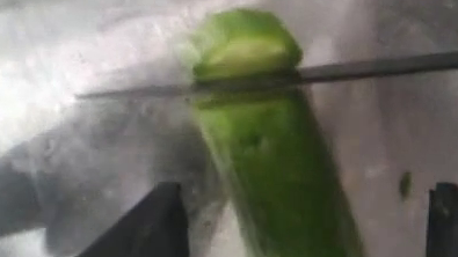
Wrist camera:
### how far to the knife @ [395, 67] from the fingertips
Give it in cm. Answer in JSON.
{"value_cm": 5.3}

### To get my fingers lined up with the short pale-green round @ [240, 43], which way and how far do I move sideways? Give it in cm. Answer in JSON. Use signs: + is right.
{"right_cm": -1.6}

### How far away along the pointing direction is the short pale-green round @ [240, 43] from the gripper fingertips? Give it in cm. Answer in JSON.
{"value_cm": 2.6}

